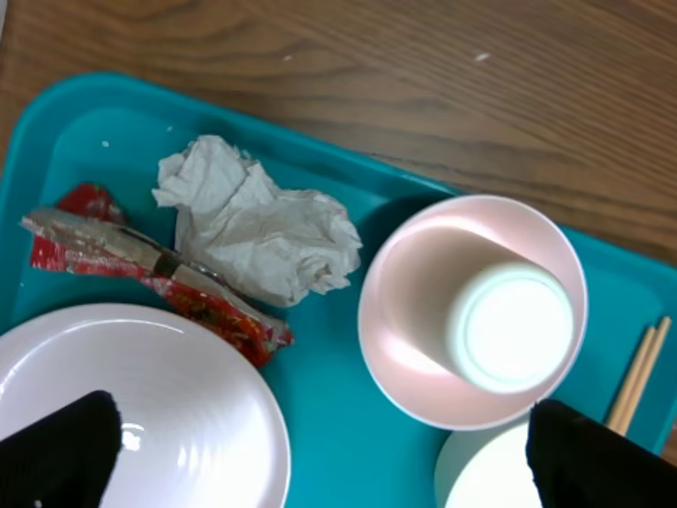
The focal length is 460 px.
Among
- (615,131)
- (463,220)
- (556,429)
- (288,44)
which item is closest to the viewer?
(556,429)

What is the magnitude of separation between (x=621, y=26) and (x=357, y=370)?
0.839 ft

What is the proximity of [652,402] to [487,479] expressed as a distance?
13.6 cm

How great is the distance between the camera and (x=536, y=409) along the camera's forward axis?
0.095 metres

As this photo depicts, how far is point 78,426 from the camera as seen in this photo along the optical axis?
7.9 centimetres

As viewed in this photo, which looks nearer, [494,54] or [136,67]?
[136,67]

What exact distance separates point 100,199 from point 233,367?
0.112 m

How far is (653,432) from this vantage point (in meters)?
0.295

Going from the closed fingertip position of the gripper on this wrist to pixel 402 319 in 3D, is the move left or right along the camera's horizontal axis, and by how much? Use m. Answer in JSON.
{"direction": "right", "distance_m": 0.034}

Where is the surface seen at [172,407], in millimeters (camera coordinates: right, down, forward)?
(-95, 87, 257)

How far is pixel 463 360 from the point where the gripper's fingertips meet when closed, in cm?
11.1

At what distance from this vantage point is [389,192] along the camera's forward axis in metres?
0.260

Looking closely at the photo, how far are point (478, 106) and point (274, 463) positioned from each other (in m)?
0.238

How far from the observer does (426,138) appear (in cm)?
26.6

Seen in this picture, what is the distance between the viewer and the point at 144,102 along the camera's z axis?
23.2cm

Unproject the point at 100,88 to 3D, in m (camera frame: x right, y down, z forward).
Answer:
(-0.120, -0.083, 0.226)

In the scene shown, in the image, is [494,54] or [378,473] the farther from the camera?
[378,473]

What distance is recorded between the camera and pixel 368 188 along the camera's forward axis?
0.852ft

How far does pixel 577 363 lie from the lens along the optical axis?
29.5cm

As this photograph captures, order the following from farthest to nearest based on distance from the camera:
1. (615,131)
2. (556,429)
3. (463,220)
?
1. (615,131)
2. (463,220)
3. (556,429)

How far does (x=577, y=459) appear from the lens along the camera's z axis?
79mm

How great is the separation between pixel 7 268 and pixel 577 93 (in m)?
0.335

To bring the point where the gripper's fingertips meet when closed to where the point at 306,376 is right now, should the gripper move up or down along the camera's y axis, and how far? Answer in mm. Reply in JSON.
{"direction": "down", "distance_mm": 38}

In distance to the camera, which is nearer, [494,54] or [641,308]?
[494,54]

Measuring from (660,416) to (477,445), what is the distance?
0.138 meters

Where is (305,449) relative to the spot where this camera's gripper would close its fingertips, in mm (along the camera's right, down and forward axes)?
(-17, 85, 183)

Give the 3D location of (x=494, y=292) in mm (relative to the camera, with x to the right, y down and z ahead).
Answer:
(63, 16, 187)
